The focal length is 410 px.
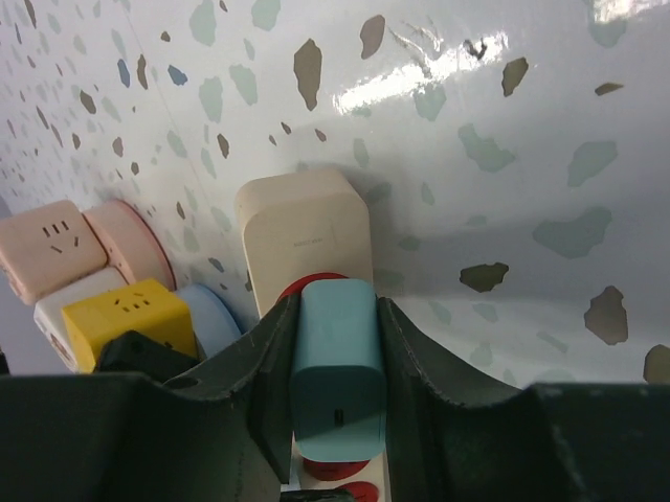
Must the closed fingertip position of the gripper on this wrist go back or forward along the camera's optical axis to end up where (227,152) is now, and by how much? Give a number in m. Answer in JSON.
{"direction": "forward", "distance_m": 0.062}

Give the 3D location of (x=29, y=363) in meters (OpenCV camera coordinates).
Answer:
(-0.537, 0.182, 0.697)

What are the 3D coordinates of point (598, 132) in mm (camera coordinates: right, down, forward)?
(66, -33, 106)

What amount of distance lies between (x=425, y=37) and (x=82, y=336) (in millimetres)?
232

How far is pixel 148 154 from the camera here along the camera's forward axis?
26.7cm

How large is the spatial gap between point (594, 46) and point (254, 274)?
0.116m

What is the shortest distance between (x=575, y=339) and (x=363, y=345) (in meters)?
0.074

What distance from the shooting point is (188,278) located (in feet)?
1.032

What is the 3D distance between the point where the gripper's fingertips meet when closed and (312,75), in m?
0.088

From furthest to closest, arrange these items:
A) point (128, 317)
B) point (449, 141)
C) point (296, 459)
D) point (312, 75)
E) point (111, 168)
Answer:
point (111, 168) → point (128, 317) → point (296, 459) → point (312, 75) → point (449, 141)

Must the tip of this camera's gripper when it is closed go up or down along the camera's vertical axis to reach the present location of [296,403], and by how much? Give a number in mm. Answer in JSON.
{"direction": "down", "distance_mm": 24}

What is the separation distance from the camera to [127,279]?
31.5 cm

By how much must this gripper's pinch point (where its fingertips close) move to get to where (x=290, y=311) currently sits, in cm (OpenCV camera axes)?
(-1.5, -0.1, -2.2)

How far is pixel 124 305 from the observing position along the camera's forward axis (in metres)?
0.258

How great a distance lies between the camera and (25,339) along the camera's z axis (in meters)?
0.691

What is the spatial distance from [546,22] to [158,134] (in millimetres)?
219

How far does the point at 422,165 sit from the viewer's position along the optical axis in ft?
0.471

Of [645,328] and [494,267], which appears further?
[494,267]

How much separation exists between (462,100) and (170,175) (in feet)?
0.656

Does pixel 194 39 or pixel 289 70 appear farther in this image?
pixel 194 39

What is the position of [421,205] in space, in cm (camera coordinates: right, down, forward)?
(2.9, -1.9, 15.1)

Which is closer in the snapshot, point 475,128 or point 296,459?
point 475,128

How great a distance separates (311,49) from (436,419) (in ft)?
0.450

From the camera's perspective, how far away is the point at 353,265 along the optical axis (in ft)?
0.488

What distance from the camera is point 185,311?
0.261 metres

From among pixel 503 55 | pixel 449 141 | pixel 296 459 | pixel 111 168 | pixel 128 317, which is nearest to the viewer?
pixel 503 55

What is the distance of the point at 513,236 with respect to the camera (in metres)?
0.134
